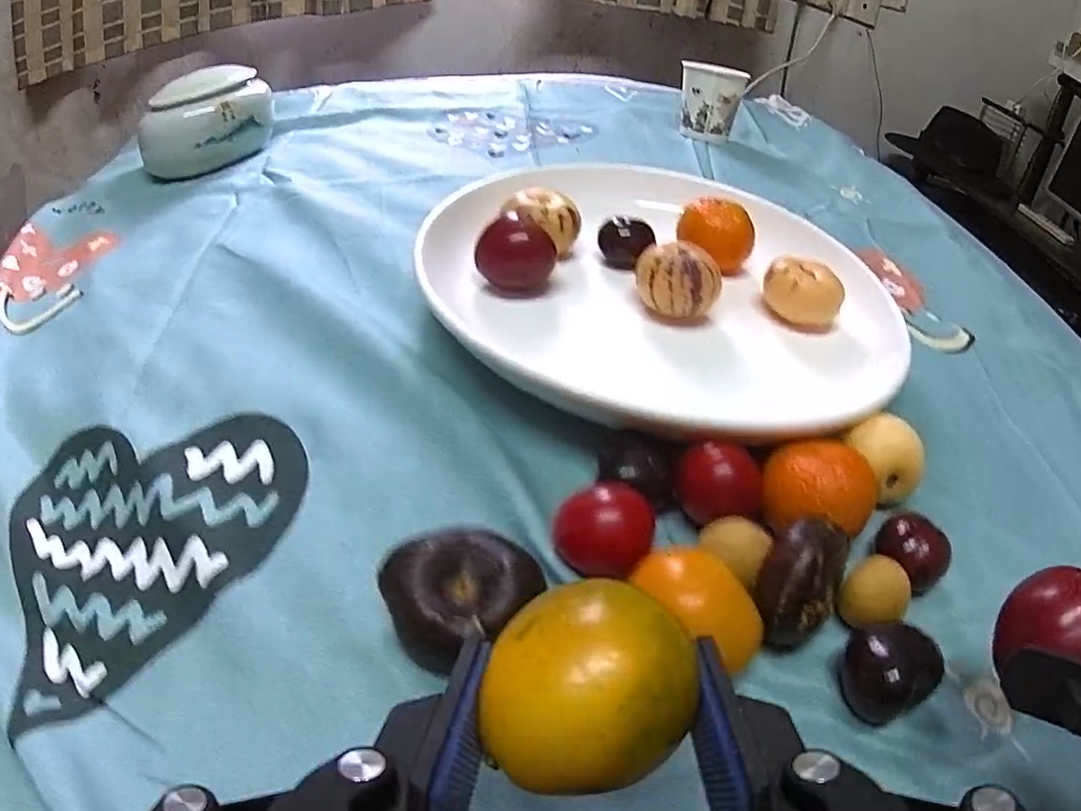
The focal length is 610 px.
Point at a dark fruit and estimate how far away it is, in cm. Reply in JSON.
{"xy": [451, 585], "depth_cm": 16.9}
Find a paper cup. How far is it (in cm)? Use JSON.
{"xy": [710, 89], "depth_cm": 50.9}
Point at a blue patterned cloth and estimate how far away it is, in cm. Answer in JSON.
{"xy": [237, 405], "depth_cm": 23.1}
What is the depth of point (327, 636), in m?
0.17
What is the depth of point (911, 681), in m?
0.16
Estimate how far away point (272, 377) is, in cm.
24.5
